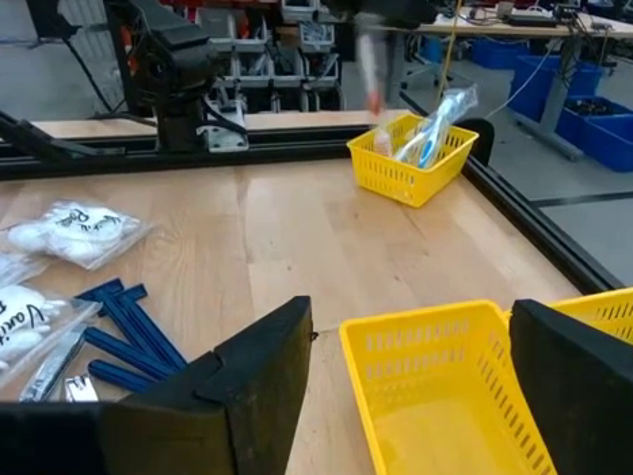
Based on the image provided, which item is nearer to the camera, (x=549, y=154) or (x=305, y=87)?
(x=305, y=87)

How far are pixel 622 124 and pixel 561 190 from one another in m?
0.886

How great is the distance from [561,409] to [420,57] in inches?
162.28

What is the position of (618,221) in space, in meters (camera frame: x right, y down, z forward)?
(1.523, -0.079, 2.043)

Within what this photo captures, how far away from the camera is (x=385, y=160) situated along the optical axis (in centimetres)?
49.4

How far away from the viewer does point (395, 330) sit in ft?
0.952

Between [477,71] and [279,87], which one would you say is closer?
[279,87]

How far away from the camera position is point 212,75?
539mm

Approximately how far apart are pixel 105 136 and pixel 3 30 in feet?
15.661

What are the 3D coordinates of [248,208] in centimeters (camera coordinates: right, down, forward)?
(-7.5, -3.3, 50.9)

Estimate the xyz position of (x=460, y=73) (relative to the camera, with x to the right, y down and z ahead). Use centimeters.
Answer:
(134.1, -152.3, 394.8)

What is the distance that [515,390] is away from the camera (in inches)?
10.54

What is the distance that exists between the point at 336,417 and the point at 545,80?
3.249m

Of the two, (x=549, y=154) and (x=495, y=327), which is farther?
(x=549, y=154)

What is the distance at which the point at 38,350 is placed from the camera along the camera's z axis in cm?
33.4

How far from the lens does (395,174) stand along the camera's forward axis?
497mm

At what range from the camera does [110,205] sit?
506 mm

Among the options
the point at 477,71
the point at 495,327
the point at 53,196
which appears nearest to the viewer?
the point at 495,327

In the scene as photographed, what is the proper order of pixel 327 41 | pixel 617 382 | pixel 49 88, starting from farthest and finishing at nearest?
pixel 49 88 > pixel 327 41 > pixel 617 382

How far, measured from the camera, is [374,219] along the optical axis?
493 mm

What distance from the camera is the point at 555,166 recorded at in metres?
2.558

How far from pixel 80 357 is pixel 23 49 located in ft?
14.992

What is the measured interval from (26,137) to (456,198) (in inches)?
19.88
